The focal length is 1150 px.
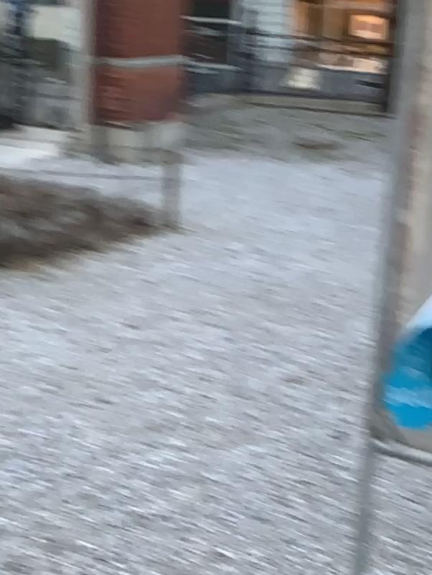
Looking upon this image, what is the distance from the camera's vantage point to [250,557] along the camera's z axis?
3295 millimetres

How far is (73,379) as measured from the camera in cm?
475

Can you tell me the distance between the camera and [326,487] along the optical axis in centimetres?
382

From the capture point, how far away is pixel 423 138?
57.5 inches

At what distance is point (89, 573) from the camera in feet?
10.3

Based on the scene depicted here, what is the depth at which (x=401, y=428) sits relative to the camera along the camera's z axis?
61.1 inches
